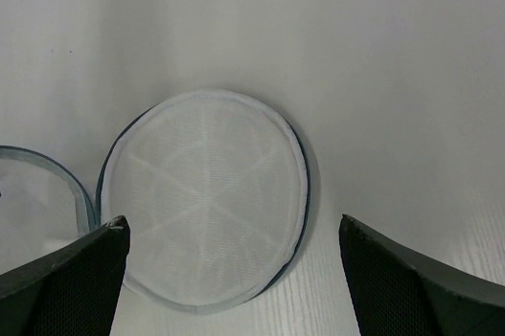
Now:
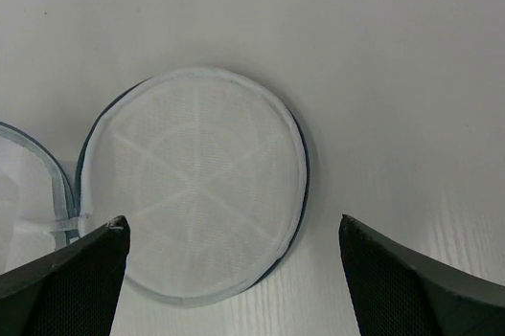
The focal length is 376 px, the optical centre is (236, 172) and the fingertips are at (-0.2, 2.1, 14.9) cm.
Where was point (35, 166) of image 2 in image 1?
[60, 188]
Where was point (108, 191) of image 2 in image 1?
[126, 209]
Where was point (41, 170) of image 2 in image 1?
[66, 192]
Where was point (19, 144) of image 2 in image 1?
[45, 168]
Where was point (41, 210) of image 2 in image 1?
[66, 228]
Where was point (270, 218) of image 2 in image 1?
[276, 226]
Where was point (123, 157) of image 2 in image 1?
[138, 176]
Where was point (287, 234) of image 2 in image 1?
[292, 240]
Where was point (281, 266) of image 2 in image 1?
[289, 272]
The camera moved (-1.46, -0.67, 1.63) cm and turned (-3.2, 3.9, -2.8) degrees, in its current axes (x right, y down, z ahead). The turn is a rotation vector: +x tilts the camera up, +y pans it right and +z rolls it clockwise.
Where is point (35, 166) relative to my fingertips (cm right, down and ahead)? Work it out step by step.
In image 1: (60, 188)
Lens distortion: small
Without the rotation = (60, 188) rotated by (3.2, -3.9, 2.8) degrees = (28, 158)
Disparity in y = 158 - 166 = -8 px, too small to triangulate
Depth ~ 24.0 cm
Right of the camera = (x - centre x) * depth / focal length = (35 - 236) * 24.0 / 376 = -12.8 cm
Down from the camera = (y - centre y) * depth / focal length = (166 - 172) * 24.0 / 376 = -0.4 cm
From the fingertips = (right, down, depth) - fingertips = (-12.8, -0.4, 24.0) - (-0.2, 2.1, 14.9) = (-12.6, -2.5, 9.1) cm
If I closed now, would that point be between the fingertips? no
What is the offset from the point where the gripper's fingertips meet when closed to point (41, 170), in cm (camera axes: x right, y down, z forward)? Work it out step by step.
In image 1: (66, 192)
Lens distortion: small
Without the rotation = (66, 192) rotated by (3.2, -3.9, 2.8) degrees = (34, 162)
Disparity in y = 162 - 170 = -8 px, too small to triangulate
Depth ~ 24.0 cm
Right of the camera ~ -12.6 cm
Down from the camera ~ -0.1 cm
From the fingertips = (right, down, depth) - fingertips = (-12.6, -0.1, 24.0) - (-0.2, 2.1, 14.9) = (-12.4, -2.2, 9.1) cm
If I closed now, would that point be between the fingertips? no
